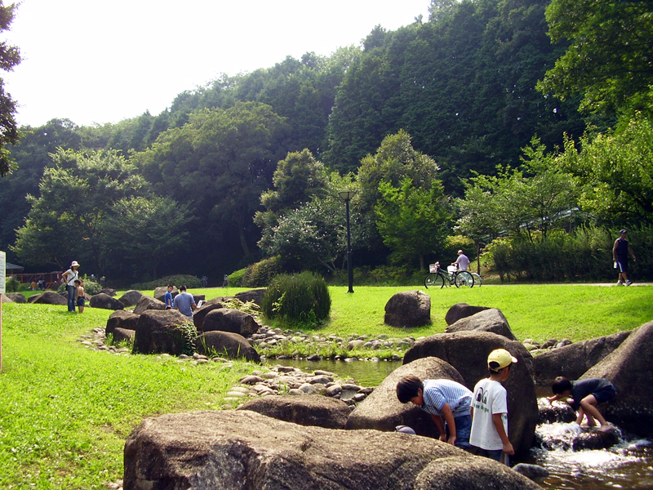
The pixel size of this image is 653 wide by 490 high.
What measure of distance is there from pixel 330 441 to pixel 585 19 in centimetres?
1776

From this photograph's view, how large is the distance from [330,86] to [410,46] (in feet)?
36.0

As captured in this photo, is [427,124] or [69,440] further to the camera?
[427,124]

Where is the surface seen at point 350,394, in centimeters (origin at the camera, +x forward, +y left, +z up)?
(983, -43, -270)

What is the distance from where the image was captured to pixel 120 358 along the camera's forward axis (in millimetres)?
10531

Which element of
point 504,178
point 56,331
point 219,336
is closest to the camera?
point 219,336

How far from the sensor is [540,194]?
28.3m

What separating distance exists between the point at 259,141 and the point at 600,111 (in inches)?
1512

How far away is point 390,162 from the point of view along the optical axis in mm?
38594

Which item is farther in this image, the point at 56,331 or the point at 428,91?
the point at 428,91

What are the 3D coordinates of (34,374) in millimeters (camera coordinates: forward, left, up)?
(8195, 4390, -1946)

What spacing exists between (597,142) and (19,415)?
83.3ft

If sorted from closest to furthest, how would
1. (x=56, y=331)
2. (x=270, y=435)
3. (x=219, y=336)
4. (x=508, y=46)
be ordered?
1. (x=270, y=435)
2. (x=219, y=336)
3. (x=56, y=331)
4. (x=508, y=46)

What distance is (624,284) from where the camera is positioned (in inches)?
717

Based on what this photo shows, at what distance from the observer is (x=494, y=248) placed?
2694cm

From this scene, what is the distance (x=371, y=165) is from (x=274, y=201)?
8646mm

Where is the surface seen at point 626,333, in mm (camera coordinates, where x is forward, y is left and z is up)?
(9773, -5381, -1589)

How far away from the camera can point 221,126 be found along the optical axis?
5216 cm

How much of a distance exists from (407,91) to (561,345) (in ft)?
140

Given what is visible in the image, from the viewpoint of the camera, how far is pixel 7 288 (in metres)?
38.7

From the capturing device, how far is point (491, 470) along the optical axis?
11.6 ft

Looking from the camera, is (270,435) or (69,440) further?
(69,440)

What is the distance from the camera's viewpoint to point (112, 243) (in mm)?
48562
